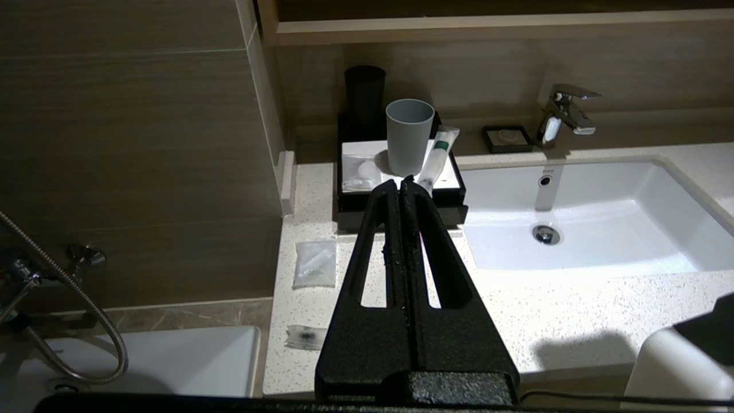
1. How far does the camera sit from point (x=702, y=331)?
28.5 centimeters
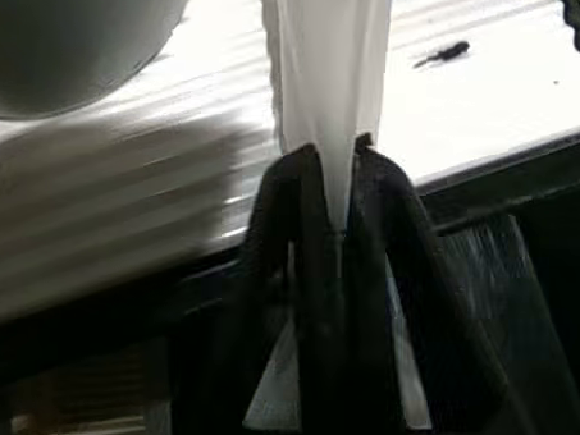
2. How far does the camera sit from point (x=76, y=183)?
13.2 centimeters
